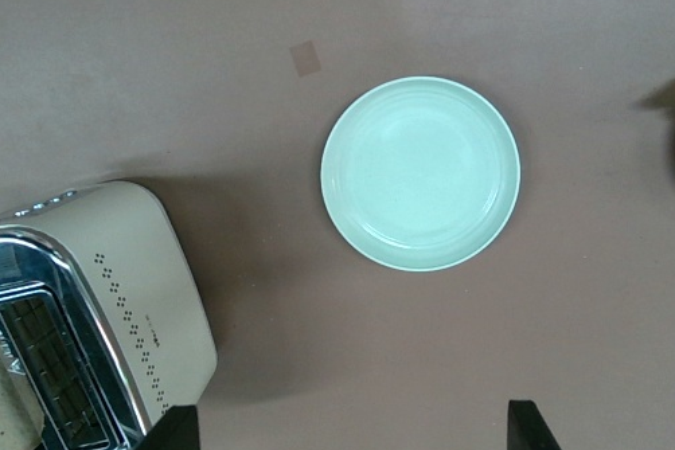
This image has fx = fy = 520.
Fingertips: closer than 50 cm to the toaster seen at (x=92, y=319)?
Yes
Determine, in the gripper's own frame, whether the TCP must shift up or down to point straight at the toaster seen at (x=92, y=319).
Down
